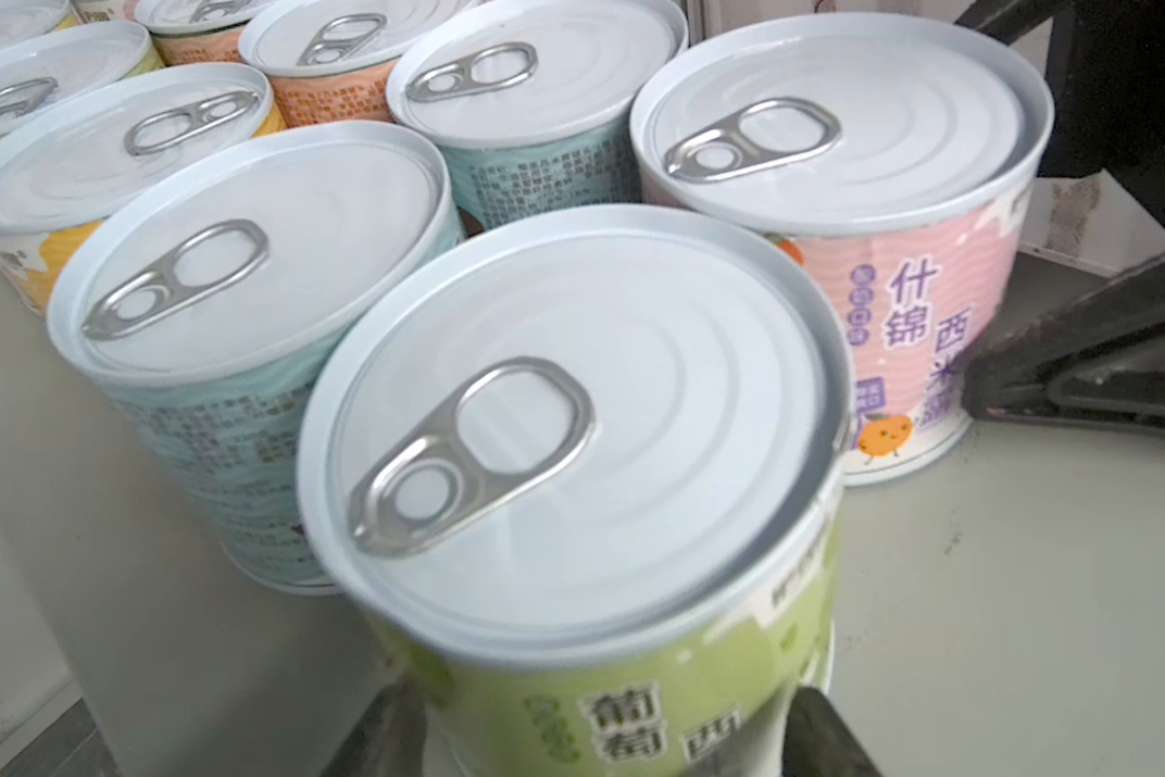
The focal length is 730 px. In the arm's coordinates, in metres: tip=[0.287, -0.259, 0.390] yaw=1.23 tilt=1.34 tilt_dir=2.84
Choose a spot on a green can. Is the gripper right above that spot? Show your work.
Green can: pixel (586, 441)
Spot straight below the gripper: (596, 714)
Offset right in the image ~ 0.003 m
Offset up in the image ~ 0.022 m
Image right, in the arm's axes = (cos(yaw), sin(yaw)) = (cos(1.23), sin(1.23)) = (0.334, 0.942)
Image up, in the arm's axes = (-sin(yaw), cos(yaw)) = (-0.942, 0.334)
Move = offset right * image right + offset up * image up = 0.003 * (0.334, 0.942) + 0.022 * (-0.942, 0.334) = (-0.020, 0.010) m
Goal = tip + move = (0.287, -0.259) + (-0.020, 0.010) = (0.267, -0.249) m
Distance to move = sqrt((-0.020)**2 + 0.010**2) = 0.022 m
Lined up (within 0.02 m)? 0.022 >= 0.02, so no
